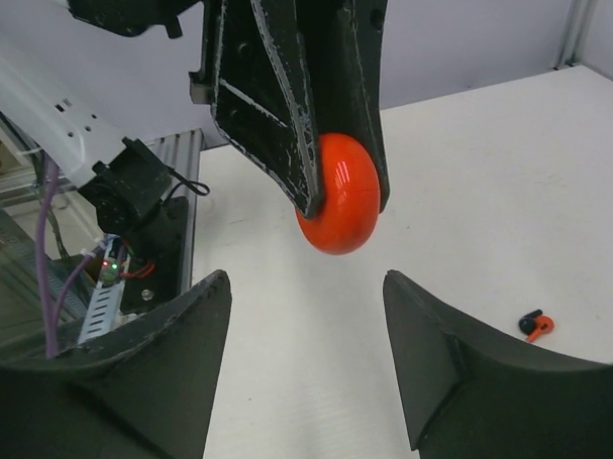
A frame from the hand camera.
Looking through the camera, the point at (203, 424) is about 4 in away.
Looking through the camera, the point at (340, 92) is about 7 in away.
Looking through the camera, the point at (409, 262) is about 17 in away.
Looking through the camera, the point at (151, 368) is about 3 in away.
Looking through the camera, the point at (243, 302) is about 17 in away.
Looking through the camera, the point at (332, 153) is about 6 in away.
